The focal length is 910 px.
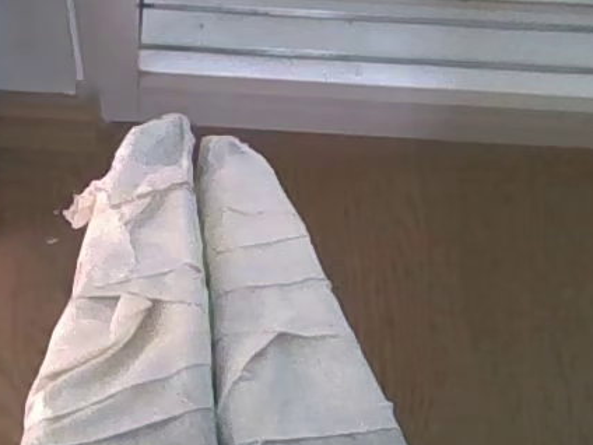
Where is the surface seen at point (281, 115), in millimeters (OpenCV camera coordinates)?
(-16, -91, 785)

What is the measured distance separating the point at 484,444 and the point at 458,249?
15.5 centimetres

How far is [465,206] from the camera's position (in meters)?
0.798

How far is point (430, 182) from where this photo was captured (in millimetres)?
802

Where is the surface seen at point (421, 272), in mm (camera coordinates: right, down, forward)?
(95, 40, 768)

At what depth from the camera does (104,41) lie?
666 mm

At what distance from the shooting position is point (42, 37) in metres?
0.638

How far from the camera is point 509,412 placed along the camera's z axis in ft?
2.408

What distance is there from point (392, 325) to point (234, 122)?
214 mm

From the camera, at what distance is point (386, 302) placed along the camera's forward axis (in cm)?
75.2

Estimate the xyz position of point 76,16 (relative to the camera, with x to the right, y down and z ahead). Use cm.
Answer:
(-15.7, -14.8, 63.0)

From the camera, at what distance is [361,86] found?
2.486ft

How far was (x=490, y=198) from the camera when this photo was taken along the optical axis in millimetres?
805

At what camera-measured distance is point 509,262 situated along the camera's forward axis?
784 millimetres
